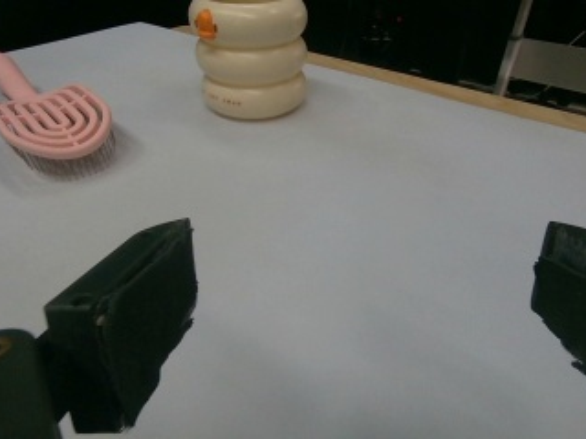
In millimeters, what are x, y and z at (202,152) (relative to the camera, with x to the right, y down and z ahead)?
(-73, -55, 333)

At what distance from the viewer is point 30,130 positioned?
30.2 centimetres

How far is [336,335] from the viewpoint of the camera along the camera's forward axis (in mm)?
193

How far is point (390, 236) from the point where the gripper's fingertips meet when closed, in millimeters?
143

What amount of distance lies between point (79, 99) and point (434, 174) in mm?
290

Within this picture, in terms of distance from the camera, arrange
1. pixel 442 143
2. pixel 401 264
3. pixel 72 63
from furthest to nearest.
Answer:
1. pixel 72 63
2. pixel 442 143
3. pixel 401 264

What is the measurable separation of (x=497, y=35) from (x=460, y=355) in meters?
1.706

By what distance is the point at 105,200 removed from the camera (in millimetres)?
285

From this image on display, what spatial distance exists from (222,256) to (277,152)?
12.4 cm

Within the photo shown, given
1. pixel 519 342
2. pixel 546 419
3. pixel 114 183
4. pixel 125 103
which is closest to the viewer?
pixel 546 419

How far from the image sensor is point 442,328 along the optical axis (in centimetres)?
19.3

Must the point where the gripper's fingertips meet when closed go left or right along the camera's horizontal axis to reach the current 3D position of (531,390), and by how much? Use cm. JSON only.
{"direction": "right", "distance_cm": 8.7}

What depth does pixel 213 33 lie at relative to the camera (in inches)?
12.80

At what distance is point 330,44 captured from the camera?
1.605 metres

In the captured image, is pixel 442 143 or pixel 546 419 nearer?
pixel 546 419

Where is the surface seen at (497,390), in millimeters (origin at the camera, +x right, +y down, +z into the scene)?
(90, 75, 167)

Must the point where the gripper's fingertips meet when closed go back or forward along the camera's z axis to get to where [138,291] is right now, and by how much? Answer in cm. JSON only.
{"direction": "back", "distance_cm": 4.4}

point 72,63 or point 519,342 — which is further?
point 72,63

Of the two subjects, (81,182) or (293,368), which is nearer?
(293,368)

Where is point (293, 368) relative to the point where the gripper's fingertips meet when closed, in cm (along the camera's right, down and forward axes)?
(-1.7, 6.1, 7.0)

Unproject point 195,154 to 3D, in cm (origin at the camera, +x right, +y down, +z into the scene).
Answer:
(-7.9, -5.3, 33.1)

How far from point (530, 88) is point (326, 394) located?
181.4 centimetres

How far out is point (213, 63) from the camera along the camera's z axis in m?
0.346

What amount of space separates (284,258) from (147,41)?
1.607 feet

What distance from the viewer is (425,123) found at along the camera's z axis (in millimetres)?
368

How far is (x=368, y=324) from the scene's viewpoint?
197 millimetres

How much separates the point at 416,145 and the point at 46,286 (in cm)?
28.2
